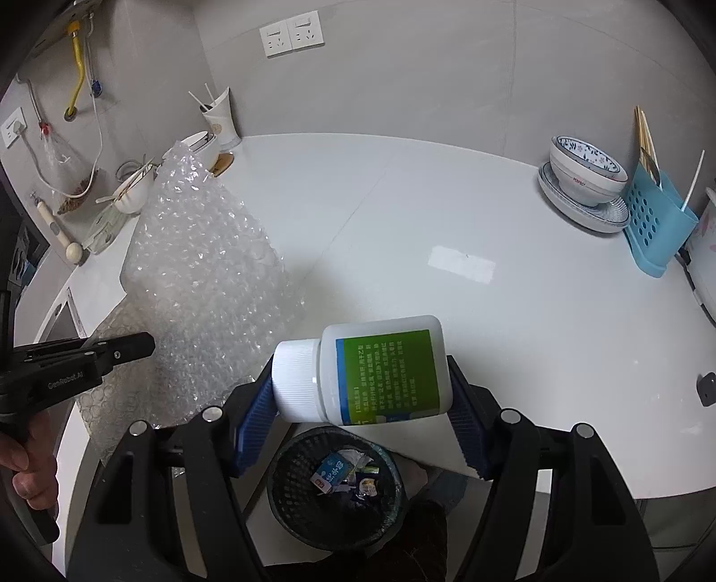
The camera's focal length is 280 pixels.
Question: how far away is the point at <386, 79> from the camera in this shot
Reply in plain English.
Answer: Approximately 17.3 inches.

Question: Quick one: the point at <499, 378> or the point at <317, 165>, which is farther out from the camera? Reply in plain English.
Answer: The point at <317, 165>, by depth.

Question: what's the real distance the point at <523, 392> to the point at <340, 527>
Reply in plain English.
Answer: Just about 21.9 inches.

